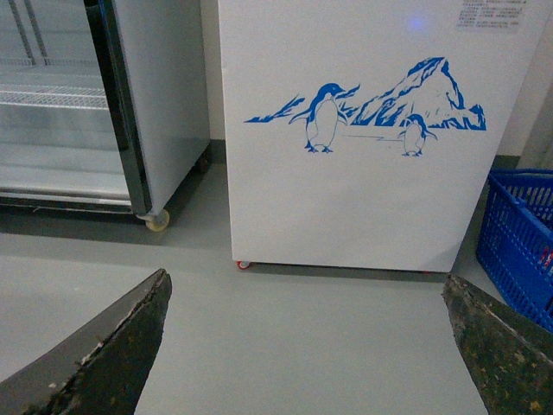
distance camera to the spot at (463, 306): 9.0 centimeters.
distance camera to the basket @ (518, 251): 70.0 centimeters.
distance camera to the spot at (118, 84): 65.0 centimeters.
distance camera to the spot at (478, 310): 8.4 centimeters.
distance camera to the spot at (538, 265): 65.0 centimeters.
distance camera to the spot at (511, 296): 72.1 centimeters.
